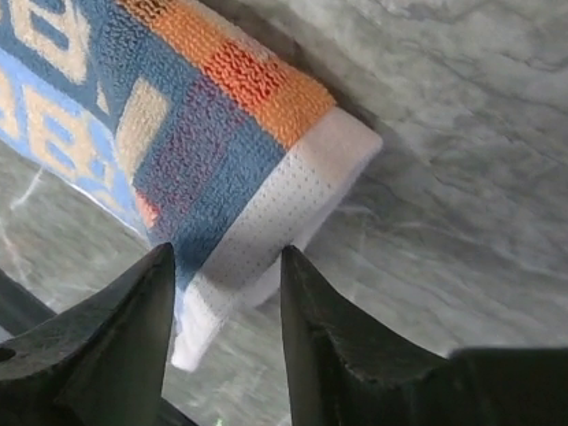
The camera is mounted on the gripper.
Prompt: For this image, is the spot at pixel (263, 47) less than 20 cm away from the camera? Return a boolean.
Response: True

Prompt: For this image, is the spot at pixel (297, 54) less than 6.2 cm away from the camera? Return a boolean.
Response: False

Prompt: For this image, is the spot at pixel (501, 185) less than 7.2 cm away from the camera? Return a boolean.
Response: False

Prompt: For this image, is the spot at pixel (359, 252) less than 23 cm away from the camera? Return a boolean.
Response: True

Prompt: For this image, is the spot at pixel (26, 314) less than 20 cm away from the camera? Return a boolean.
Response: False

Prompt: For this image, is the spot at pixel (564, 270) less than 8 cm away from the camera? Return a boolean.
Response: False

Prompt: Estimate how far from the lens the spot at pixel (236, 159) is. Tell me briefly.
Response: 13.2 cm or so.

Prompt: How far is the spot at pixel (236, 159) from the spot at pixel (297, 54)? Answer in a sentence.
Response: It's about 3.1 cm.

